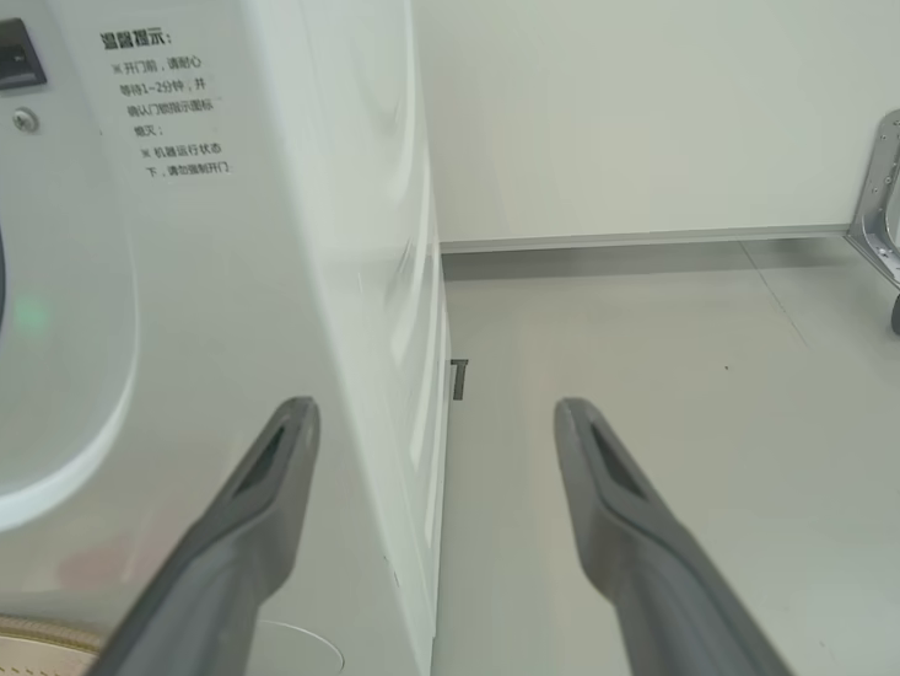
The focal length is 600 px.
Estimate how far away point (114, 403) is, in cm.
28.0
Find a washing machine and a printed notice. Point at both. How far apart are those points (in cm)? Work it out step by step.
Washing machine: at (34, 221), depth ~ 23.0 cm
Printed notice: at (154, 86), depth ~ 18.1 cm
Gap in the image plane ~ 7.2 cm
Depth gap = 23.0 - 18.1 = 4.9 cm
Straight-line distance = sqrt(gap in the image plane**2 + depth gap**2) = sqrt(7.2**2 + 4.9**2) = 8.7 cm
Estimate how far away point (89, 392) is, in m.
0.283
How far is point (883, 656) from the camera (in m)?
0.425
